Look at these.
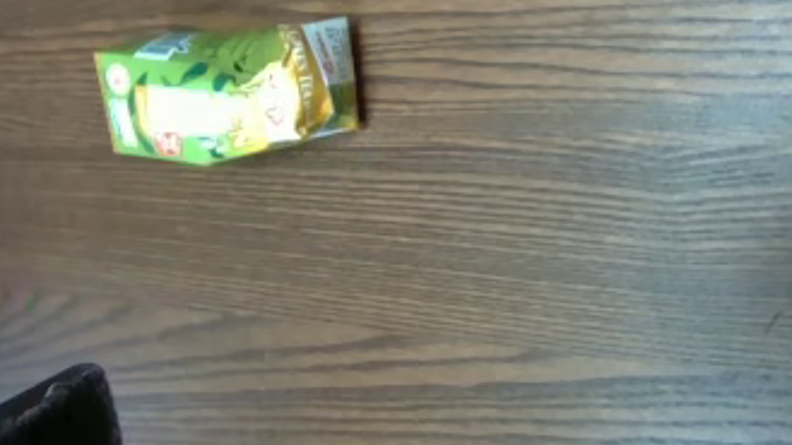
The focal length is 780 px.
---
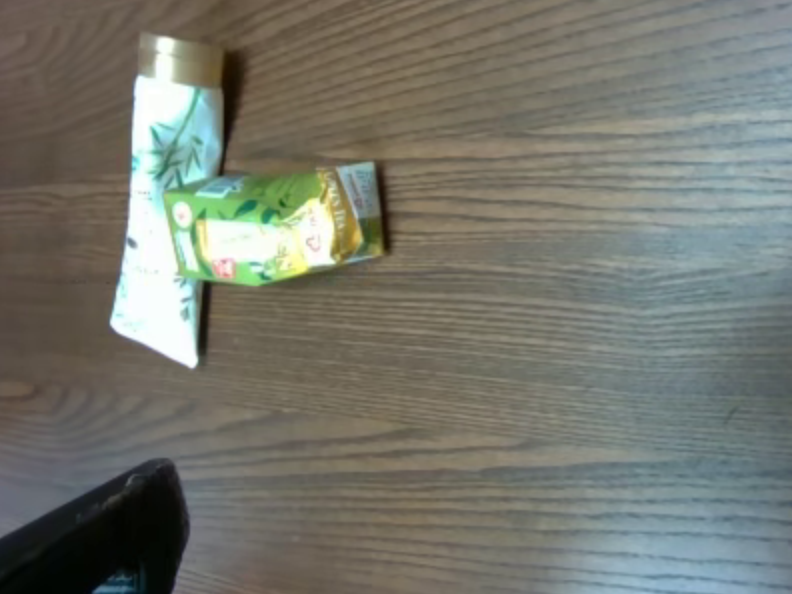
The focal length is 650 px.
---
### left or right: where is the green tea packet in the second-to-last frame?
left

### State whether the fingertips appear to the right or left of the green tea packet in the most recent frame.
right

